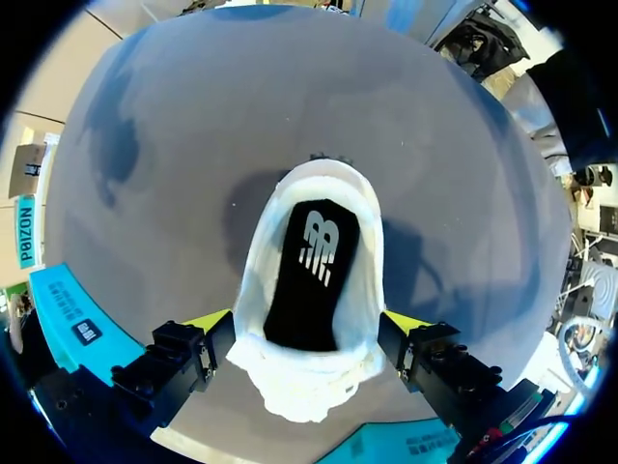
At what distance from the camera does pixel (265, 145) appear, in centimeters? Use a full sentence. The estimated depth of pixel (265, 145) from the camera is 20.0 cm.
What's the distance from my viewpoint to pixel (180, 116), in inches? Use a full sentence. From the viewpoint of this photo, pixel (180, 116) is 7.7 in away.
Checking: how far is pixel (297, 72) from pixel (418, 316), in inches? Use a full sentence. The actual distance between pixel (297, 72) and pixel (418, 316) is close to 13.3 in.
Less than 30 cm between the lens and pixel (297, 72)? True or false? True.
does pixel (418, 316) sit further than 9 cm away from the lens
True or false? True.
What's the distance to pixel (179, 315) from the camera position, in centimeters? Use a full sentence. Along the camera's viewing axis, pixel (179, 315) is 21.9 cm out.
